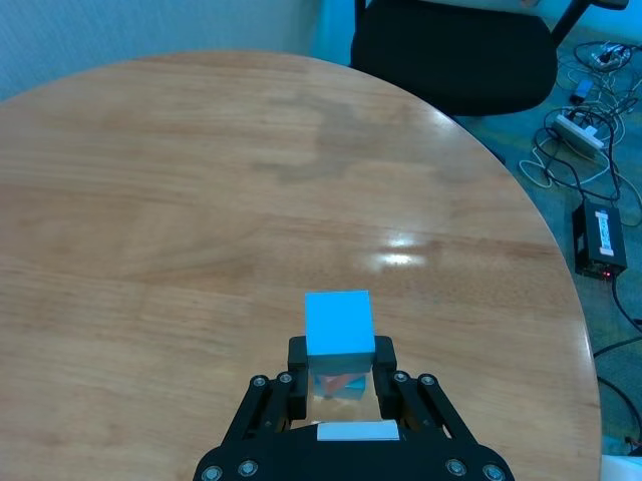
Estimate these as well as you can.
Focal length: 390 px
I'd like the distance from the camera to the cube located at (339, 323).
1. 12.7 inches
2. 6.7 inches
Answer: 2. 6.7 inches
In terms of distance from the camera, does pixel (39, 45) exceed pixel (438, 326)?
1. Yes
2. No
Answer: 1. Yes
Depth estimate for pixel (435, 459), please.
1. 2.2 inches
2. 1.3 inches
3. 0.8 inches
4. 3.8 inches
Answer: 4. 3.8 inches
